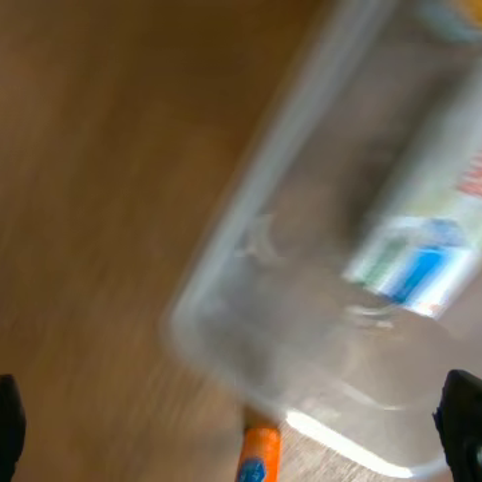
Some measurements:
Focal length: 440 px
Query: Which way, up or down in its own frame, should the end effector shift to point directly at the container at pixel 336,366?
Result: It's down.
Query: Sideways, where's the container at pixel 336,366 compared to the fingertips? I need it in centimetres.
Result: Should be 6.7 cm to the right.
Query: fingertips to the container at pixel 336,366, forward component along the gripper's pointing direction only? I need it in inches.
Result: 6.0 in in the pointing direction.
